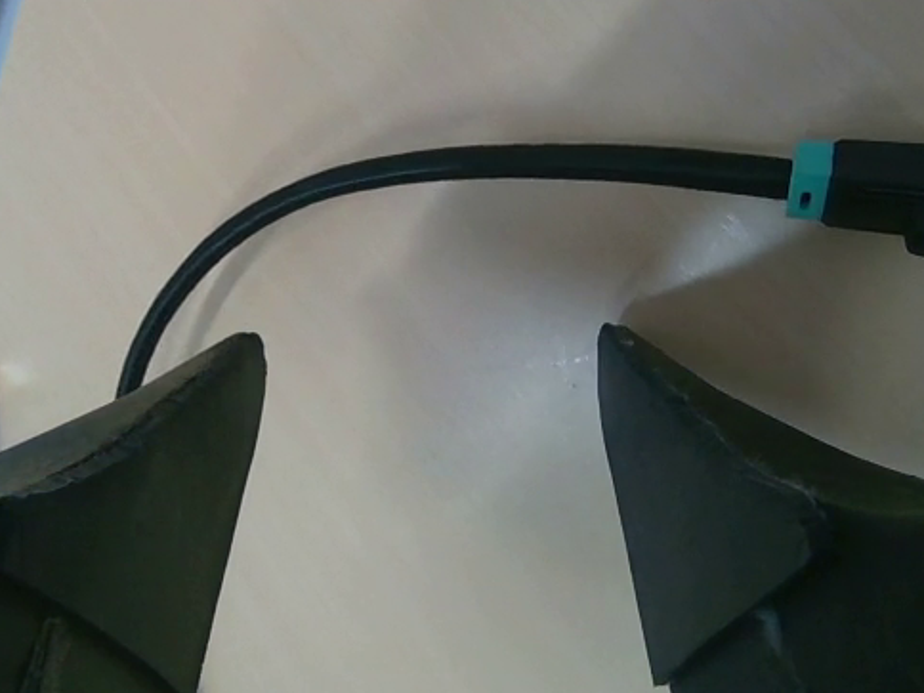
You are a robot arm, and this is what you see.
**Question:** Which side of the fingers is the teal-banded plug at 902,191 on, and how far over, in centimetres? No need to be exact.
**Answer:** right by 7 centimetres

